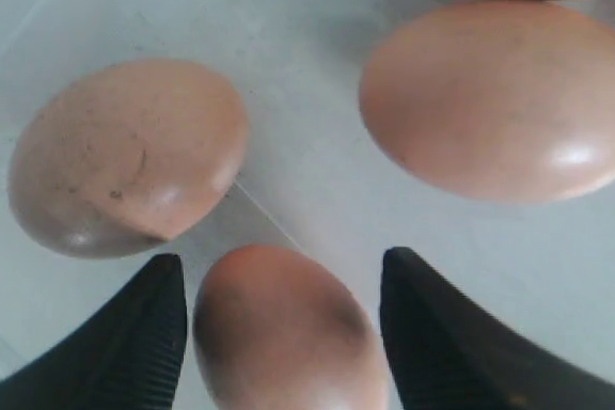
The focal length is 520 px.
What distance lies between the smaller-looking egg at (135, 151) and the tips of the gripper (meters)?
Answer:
About 0.05 m from the smaller-looking egg at (135, 151).
